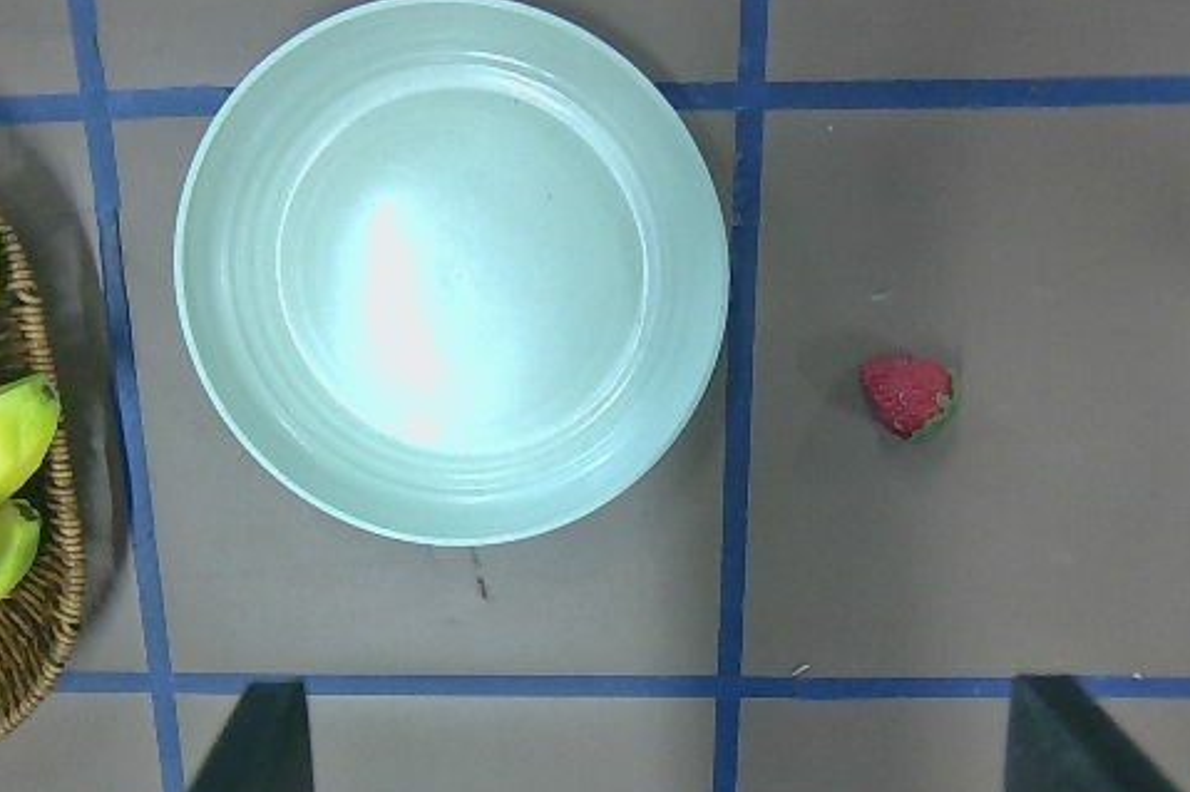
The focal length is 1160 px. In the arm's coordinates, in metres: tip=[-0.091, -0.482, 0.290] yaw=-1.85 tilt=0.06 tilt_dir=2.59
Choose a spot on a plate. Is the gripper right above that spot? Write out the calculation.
Plate: pixel (450, 264)
Going straight down, the gripper lands at: (633, 327)
Offset right in the picture ≈ -0.067 m
Offset up in the picture ≈ 0.024 m
Picture right, in the arm's axes = (cos(yaw), sin(yaw)) = (cos(-1.85), sin(-1.85)) = (-0.276, -0.961)
Picture up, in the arm's axes = (-sin(yaw), cos(yaw)) = (0.961, -0.276)
Move = offset right × picture right + offset up × picture up = -0.067 × (-0.276, -0.961) + 0.024 × (0.961, -0.276) = (0.042, 0.058) m
Goal = tip + move = (-0.091, -0.482) + (0.042, 0.058) = (-0.049, -0.424) m
Length of the move = √(0.042² + 0.058²) = 0.072 m
Lined up (within 0.02 m)? 0.072 ≥ 0.02, so no
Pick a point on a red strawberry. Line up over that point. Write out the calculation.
Red strawberry: pixel (910, 393)
Going straight down, the gripper lands at: (633, 327)
Offset right in the picture ≈ 0.100 m
Offset up in the picture ≈ -0.022 m
Picture right, in the arm's axes = (cos(yaw), sin(yaw)) = (cos(-1.85), sin(-1.85)) = (-0.276, -0.961)
Picture up, in the arm's axes = (-sin(yaw), cos(yaw)) = (0.961, -0.276)
Move = offset right × picture right + offset up × picture up = 0.100 × (-0.276, -0.961) + (-0.022) × (0.961, -0.276) = (-0.049, -0.090) m
Goal = tip + move = (-0.091, -0.482) + (-0.049, -0.090) = (-0.140, -0.572) m
Length of the move = √((-0.049)² + (-0.090)²) = 0.102 m
Already lined up (within 0.02 m)? 0.102 ≥ 0.02, so no
